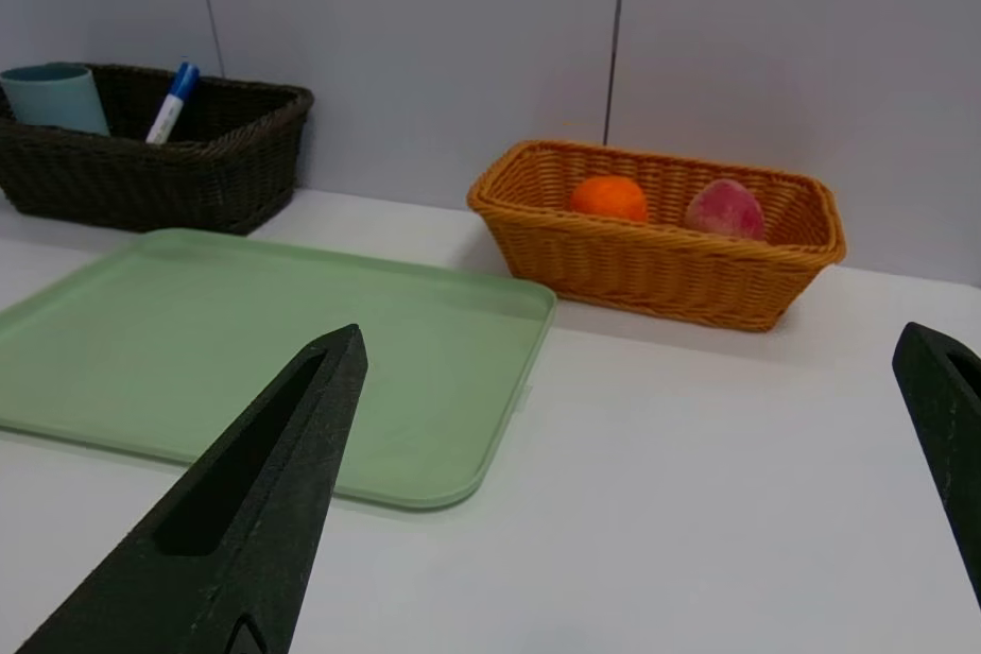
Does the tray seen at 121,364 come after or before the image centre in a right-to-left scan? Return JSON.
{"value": "after"}

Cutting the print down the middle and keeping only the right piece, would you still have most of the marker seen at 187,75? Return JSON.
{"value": "no"}

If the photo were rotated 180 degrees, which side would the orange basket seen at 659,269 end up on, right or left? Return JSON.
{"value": "left"}

